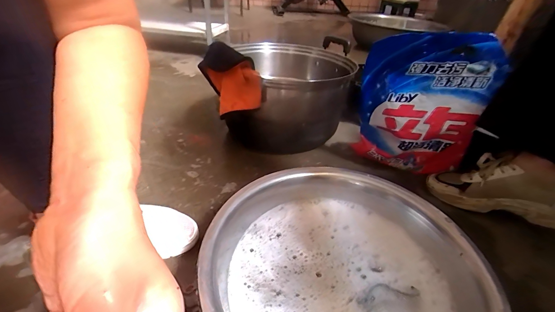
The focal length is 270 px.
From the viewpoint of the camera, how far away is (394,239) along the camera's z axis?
427 mm

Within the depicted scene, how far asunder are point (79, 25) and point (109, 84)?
65 mm

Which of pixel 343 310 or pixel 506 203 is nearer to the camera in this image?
pixel 343 310

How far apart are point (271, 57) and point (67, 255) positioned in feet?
2.412

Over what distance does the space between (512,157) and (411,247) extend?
0.277m

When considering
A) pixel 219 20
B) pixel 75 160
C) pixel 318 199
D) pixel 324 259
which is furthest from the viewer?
pixel 219 20

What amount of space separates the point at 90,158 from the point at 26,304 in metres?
0.342

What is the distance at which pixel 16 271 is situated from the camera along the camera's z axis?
0.396 metres

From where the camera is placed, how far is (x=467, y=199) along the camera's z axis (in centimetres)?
53.6

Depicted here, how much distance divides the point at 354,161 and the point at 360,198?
0.713ft

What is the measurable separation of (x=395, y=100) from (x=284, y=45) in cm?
38.1

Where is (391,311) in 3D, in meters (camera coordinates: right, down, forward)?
(0.136, 0.185, 0.325)

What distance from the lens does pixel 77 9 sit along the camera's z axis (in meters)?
0.220

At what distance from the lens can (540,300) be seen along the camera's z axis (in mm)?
421

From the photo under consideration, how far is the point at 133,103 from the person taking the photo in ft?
0.731

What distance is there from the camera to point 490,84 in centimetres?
49.1

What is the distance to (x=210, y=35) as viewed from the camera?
129.3 centimetres

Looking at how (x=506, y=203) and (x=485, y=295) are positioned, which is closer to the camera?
(x=485, y=295)

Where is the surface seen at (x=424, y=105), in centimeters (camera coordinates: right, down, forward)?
(30.0, -10.3, 55.7)

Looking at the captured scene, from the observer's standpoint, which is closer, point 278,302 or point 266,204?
point 278,302

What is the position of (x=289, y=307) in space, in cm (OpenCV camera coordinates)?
(1.4, 18.2, 32.9)

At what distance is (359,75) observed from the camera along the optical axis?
2.588 feet

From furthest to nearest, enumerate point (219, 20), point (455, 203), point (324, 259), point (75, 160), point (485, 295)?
point (219, 20) > point (455, 203) > point (324, 259) > point (485, 295) > point (75, 160)
